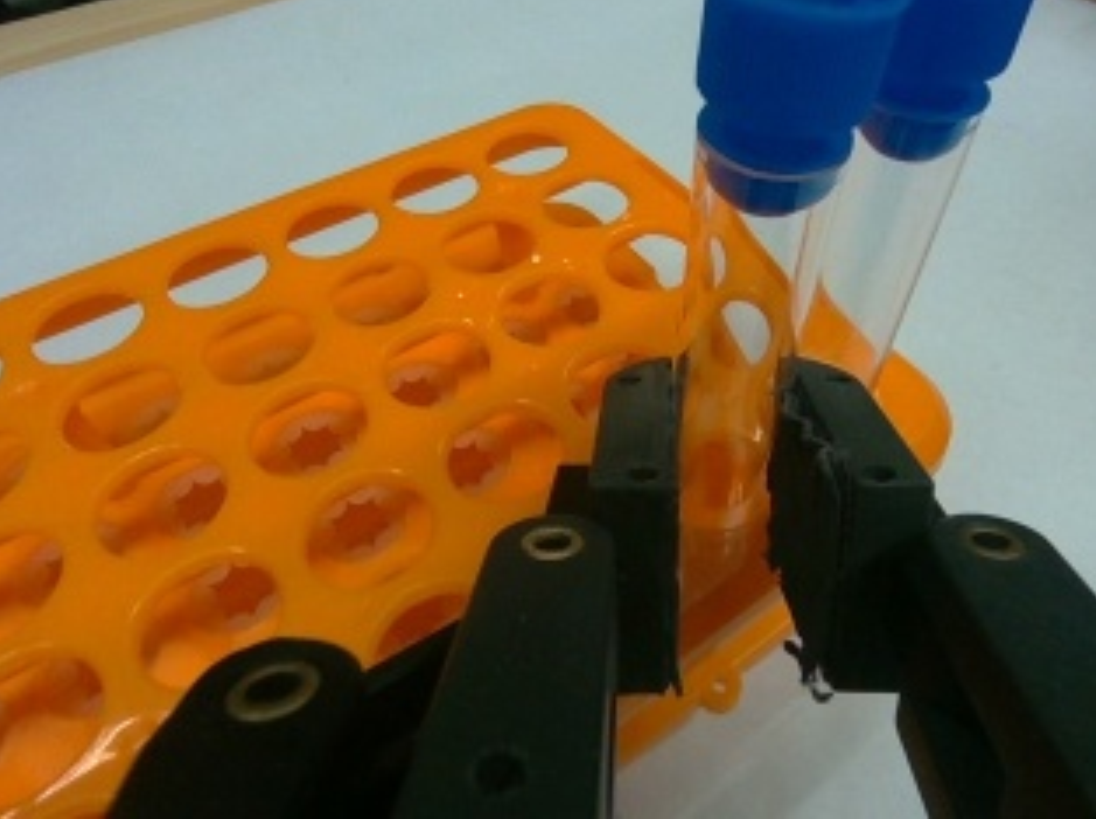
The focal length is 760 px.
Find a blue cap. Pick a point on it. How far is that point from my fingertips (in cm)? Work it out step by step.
Where the fingertips would meet: pixel (719, 451), depth ~ 11.4 cm
Blue cap: pixel (796, 33), depth ~ 5.2 cm
Ahead = object depth - fingertip depth = 5.2 - 11.4 = -6.2 cm
Right of the fingertips ~ 0.0 cm
Down from the fingertips ~ -3.3 cm
Total distance = sqrt(ahead**2 + right**2 + down**2) = sqrt((-6.2)**2 + 0.0**2 + (-3.3)**2) = 7.0 cm
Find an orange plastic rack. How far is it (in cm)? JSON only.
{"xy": [243, 425], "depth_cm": 12.0}
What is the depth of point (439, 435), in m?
0.12
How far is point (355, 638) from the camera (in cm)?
9.9
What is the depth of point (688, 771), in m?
0.13
